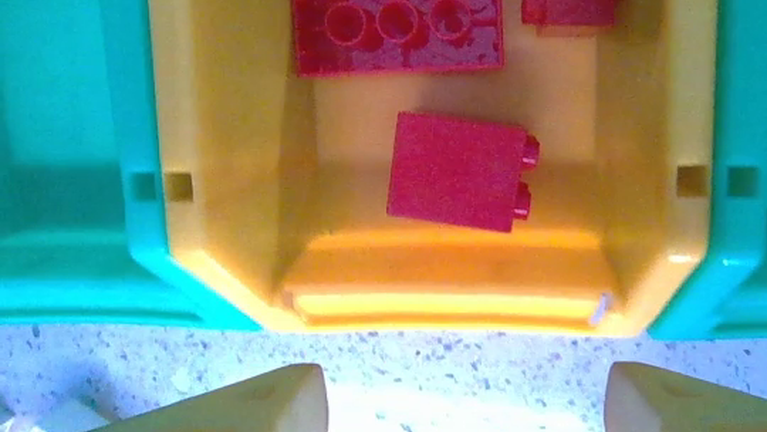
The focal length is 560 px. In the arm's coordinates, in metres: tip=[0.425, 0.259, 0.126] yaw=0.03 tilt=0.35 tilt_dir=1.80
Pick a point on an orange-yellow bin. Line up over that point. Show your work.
Orange-yellow bin: pixel (227, 51)
Going straight down, the gripper lands at: (480, 273)
Offset right in the image ≈ -0.061 m
Offset up in the image ≈ 0.062 m
Image right, in the arm's axes = (cos(yaw), sin(yaw)) = (cos(0.03), sin(0.03)) = (1.000, 0.030)
Image up, in the arm's axes = (-sin(yaw), cos(yaw)) = (-0.030, 1.000)
Move = offset right × image right + offset up × image up = -0.061 × (1.000, 0.030) + 0.062 × (-0.030, 1.000) = (-0.063, 0.060) m
Goal = tip + move = (0.425, 0.259) + (-0.063, 0.060) = (0.362, 0.319) m
Distance to move = √((-0.063)² + 0.060²) = 0.087 m
Lined up before moving (within 0.02 m)? 0.087 ≥ 0.02, so no
